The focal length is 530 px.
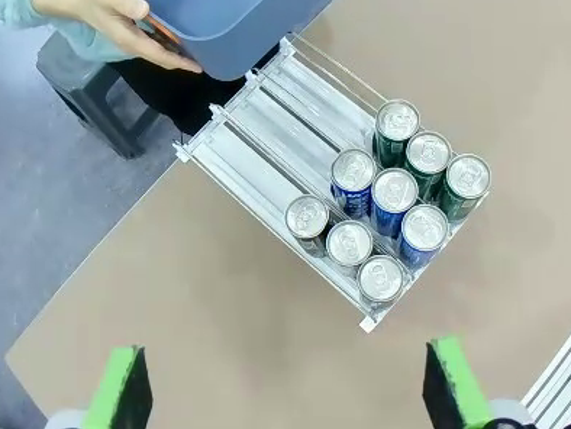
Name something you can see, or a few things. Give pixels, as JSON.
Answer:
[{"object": "clear plastic dispenser", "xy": [258, 135]}]

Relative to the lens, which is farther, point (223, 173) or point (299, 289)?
point (223, 173)

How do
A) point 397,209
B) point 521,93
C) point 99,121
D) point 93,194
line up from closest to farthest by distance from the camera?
point 397,209, point 521,93, point 99,121, point 93,194

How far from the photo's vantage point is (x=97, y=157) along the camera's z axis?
176.7cm

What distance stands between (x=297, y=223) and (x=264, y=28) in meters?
0.219

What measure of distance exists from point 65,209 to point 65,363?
113.6cm

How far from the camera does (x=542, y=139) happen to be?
27.34 inches

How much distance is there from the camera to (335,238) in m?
0.581

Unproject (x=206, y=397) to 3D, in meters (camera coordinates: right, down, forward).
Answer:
(-0.107, 0.251, 0.679)

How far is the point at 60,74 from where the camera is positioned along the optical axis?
140.3 centimetres

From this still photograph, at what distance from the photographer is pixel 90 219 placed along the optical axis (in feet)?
5.619

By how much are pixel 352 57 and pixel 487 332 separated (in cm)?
44.5

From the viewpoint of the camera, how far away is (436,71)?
0.741m

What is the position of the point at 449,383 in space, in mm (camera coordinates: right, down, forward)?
(41, 43, 124)

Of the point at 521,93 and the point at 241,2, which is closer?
the point at 241,2

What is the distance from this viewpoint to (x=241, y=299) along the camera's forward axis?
0.705 m

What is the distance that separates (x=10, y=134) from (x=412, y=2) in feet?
5.503

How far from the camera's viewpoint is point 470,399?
0.115 metres
